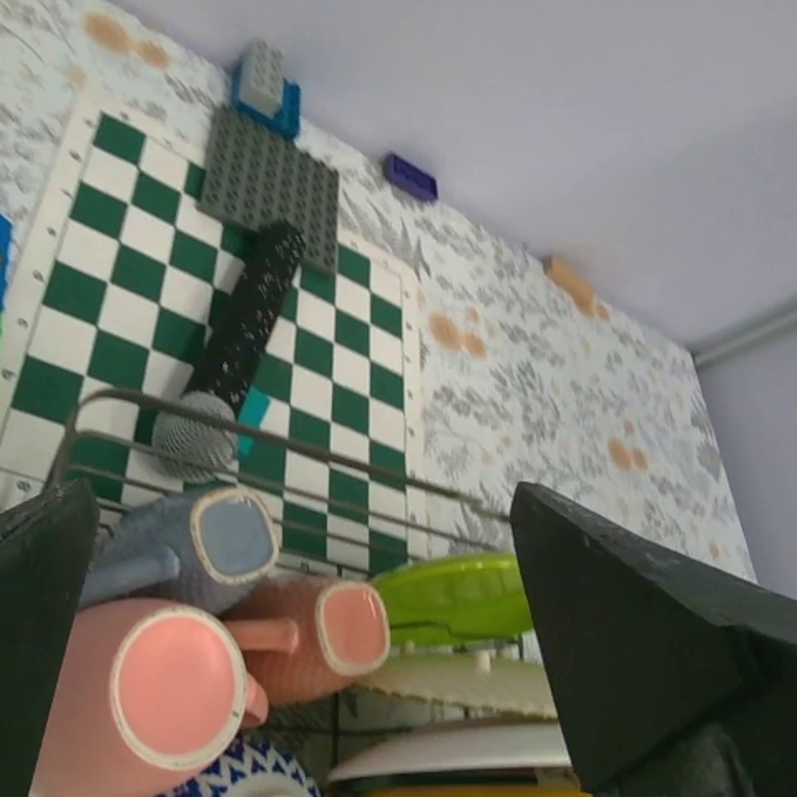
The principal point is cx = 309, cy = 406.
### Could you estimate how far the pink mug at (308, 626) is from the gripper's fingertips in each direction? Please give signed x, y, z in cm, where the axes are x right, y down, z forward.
(0.2, 8.3, 18.1)

